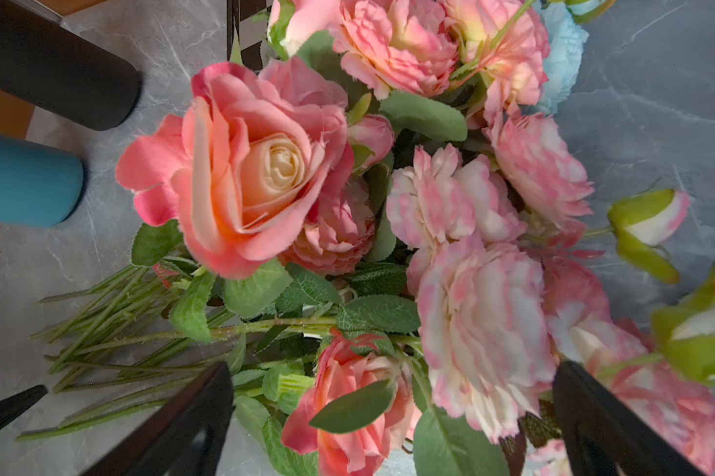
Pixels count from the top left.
How wide does the hand have to open to take the pink rose seen at [234, 168]?
Close to 5.3 cm.
At what distance from the camera does the pink bloom seen at [351, 454] appear?
It's about 16.9 cm away.
